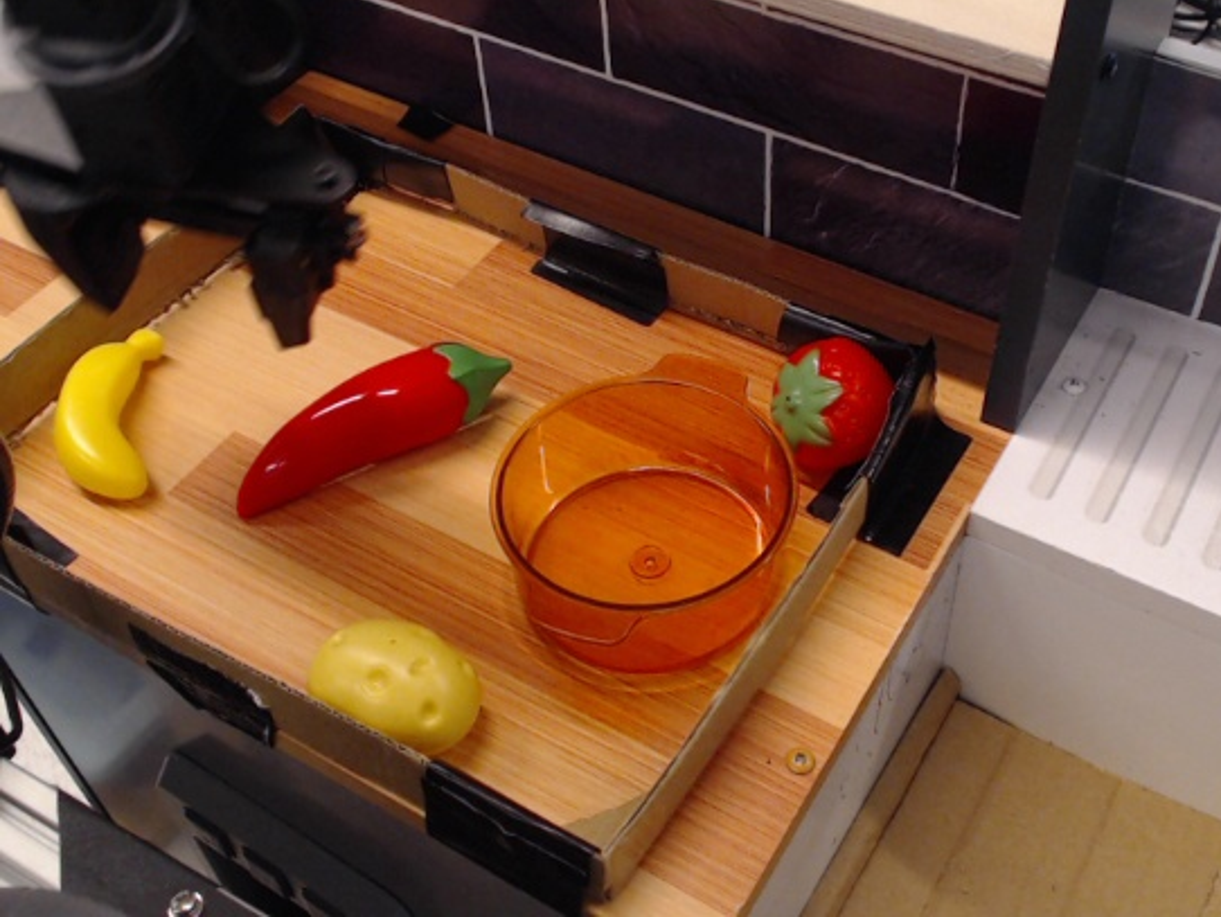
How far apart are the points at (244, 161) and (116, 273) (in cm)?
7.6
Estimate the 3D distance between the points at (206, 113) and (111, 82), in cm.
4.4
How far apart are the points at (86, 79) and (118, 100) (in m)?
0.01
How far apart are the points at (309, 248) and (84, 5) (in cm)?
9.0
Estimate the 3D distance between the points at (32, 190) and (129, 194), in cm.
3.5
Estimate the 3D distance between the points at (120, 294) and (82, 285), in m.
0.01
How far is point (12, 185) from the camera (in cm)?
35.8
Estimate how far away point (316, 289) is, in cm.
40.2
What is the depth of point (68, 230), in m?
0.37
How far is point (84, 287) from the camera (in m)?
0.39
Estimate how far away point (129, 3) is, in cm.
29.9
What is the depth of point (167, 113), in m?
0.33
